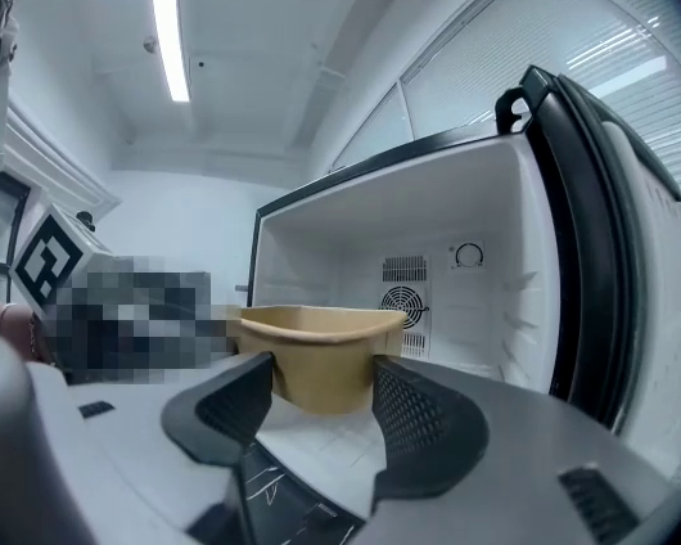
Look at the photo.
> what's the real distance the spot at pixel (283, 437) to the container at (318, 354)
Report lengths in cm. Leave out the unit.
34.9
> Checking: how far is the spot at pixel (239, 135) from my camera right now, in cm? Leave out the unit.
243.2
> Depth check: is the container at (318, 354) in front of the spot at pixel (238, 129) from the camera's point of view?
Yes.
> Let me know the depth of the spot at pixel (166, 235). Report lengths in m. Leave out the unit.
1.949
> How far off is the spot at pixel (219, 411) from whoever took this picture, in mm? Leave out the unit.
52
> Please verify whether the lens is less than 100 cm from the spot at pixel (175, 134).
No.
